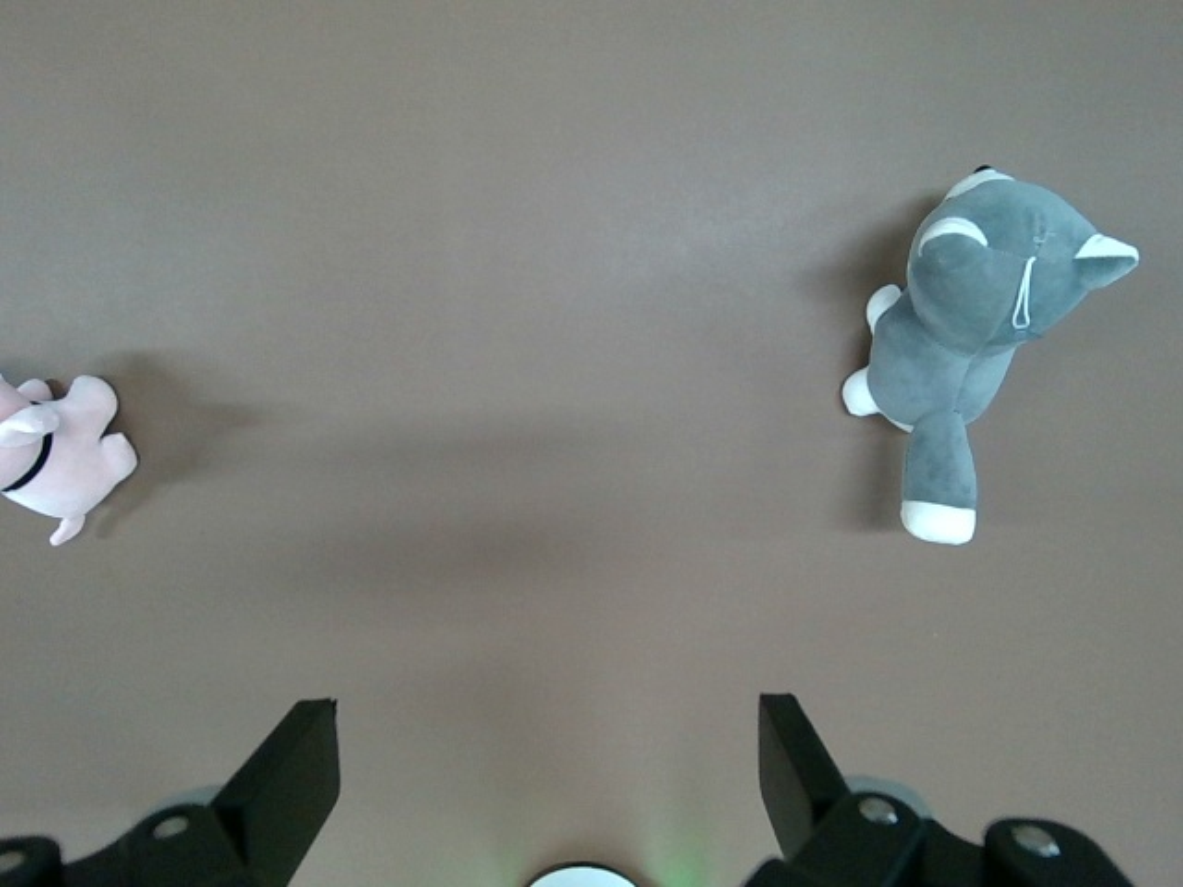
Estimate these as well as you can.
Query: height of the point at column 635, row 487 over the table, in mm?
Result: Approx. 0 mm
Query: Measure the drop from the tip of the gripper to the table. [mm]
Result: Approx. 473 mm
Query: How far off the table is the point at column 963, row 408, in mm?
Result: Approx. 84 mm
